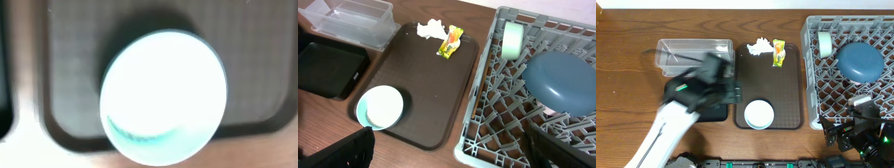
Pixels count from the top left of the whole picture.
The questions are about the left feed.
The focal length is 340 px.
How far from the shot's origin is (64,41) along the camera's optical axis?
0.988ft

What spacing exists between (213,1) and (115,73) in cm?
12.4

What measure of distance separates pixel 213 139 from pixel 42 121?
18.3 cm

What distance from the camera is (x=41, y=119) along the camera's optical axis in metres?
0.308

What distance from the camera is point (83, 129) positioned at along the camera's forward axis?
32.6cm

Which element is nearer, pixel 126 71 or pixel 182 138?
pixel 126 71

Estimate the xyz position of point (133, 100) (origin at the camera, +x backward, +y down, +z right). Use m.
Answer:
(-0.332, 0.015, -0.016)

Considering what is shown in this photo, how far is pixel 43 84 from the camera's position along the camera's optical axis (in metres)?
0.302

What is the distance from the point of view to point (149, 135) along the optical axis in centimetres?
35.2

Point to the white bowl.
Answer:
(163, 97)

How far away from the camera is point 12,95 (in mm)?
292

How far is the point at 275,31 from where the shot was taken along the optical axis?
38.5cm

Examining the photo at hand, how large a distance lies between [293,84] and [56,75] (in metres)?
0.266

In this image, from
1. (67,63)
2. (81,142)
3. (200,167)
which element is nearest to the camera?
(67,63)

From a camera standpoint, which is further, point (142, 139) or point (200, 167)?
point (200, 167)

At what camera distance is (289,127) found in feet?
1.389

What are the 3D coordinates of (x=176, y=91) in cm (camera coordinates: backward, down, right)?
(-35.2, 0.7, 2.6)

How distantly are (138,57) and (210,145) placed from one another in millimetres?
133
